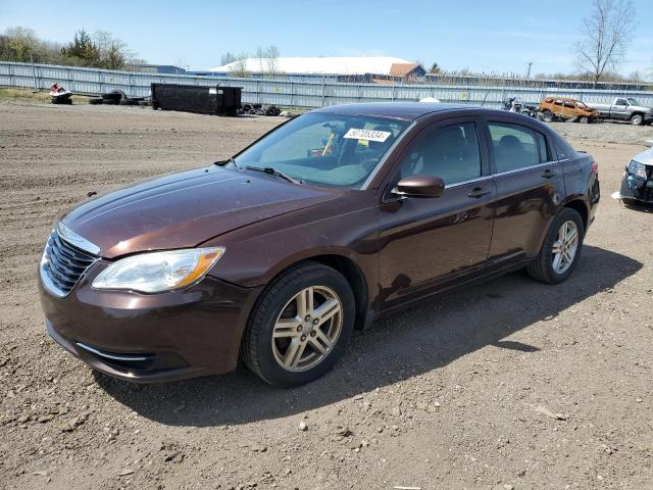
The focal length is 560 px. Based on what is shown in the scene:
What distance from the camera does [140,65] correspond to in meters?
78.7

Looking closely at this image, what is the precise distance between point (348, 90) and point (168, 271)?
34.9 meters

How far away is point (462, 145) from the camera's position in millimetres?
4352

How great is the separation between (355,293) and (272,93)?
35241 mm

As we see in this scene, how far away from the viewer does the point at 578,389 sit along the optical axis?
355 cm

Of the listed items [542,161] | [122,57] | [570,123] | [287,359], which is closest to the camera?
[287,359]

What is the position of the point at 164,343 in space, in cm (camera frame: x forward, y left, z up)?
(283, 82, -50)

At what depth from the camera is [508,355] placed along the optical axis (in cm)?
396

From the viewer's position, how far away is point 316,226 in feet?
10.8

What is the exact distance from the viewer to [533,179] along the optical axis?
486cm

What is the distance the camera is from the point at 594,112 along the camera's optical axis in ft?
110

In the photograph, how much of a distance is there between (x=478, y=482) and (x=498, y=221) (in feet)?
7.69

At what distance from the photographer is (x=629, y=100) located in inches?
1346

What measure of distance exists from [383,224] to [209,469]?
1780 mm

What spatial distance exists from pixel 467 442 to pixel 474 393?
513mm

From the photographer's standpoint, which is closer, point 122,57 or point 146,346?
point 146,346

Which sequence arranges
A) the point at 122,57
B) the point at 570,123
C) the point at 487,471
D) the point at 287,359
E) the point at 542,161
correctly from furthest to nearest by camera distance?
the point at 122,57, the point at 570,123, the point at 542,161, the point at 287,359, the point at 487,471

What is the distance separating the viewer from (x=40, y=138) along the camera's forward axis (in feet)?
43.3

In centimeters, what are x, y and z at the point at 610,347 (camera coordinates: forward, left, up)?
(416, -212, -77)

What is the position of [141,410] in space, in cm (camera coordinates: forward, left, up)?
(313, 104, -93)

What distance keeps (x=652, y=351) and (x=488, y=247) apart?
1397 millimetres

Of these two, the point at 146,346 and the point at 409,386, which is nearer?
the point at 146,346
